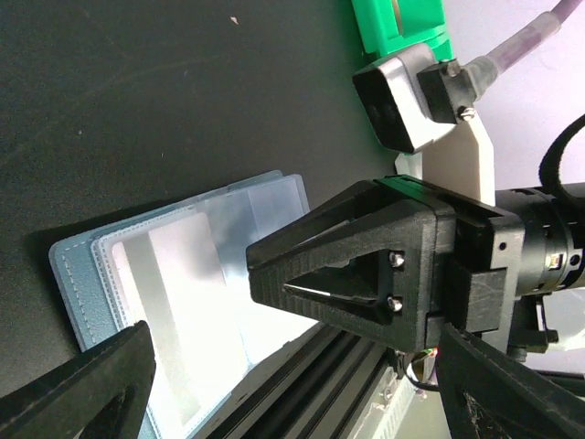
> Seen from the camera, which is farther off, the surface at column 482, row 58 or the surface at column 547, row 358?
The surface at column 547, row 358.
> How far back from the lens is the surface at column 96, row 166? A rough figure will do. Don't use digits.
One hundred forty-three millimetres.
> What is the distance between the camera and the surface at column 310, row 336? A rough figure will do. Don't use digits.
Two hundred seventy-eight millimetres.
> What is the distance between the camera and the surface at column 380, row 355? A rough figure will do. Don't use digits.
Three hundred seventy-two millimetres.
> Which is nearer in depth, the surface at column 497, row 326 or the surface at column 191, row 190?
The surface at column 497, row 326.
